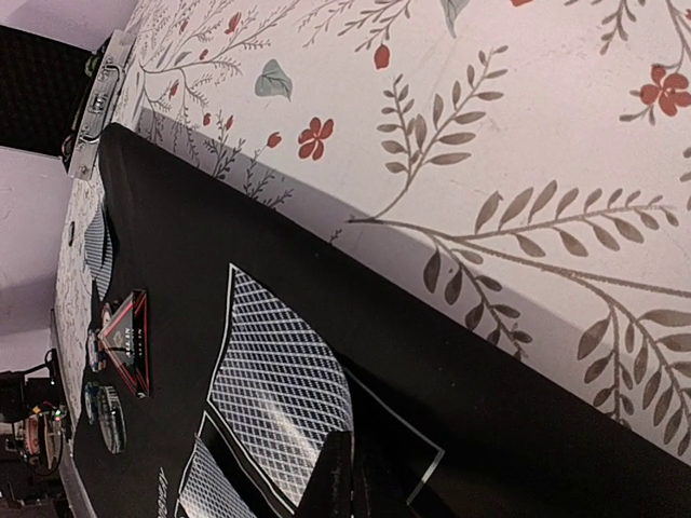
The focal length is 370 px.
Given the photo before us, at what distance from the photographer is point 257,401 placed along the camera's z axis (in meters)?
0.12

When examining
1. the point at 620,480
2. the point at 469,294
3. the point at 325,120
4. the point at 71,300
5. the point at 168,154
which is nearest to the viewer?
the point at 620,480

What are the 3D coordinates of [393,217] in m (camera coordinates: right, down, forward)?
(0.013, -0.011, 0.100)

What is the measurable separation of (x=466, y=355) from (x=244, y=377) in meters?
0.09

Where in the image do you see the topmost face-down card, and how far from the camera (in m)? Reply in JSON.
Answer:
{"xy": [281, 378], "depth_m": 0.113}

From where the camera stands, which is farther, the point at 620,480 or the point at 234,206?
the point at 234,206

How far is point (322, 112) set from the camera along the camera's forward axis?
0.12 m

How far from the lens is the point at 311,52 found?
0.13m

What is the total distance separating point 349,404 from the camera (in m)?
0.09

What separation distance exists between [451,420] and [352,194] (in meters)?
0.07

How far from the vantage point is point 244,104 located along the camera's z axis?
157 millimetres

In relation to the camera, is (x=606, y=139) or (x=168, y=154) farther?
(x=168, y=154)

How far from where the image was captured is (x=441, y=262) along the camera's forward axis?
90 millimetres

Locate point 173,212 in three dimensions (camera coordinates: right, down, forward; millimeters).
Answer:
(-85, -22, 165)

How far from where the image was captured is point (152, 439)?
192 mm

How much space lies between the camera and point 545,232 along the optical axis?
7.4 centimetres

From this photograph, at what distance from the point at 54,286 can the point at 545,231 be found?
0.88 metres

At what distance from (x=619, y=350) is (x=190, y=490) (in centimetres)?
19.4
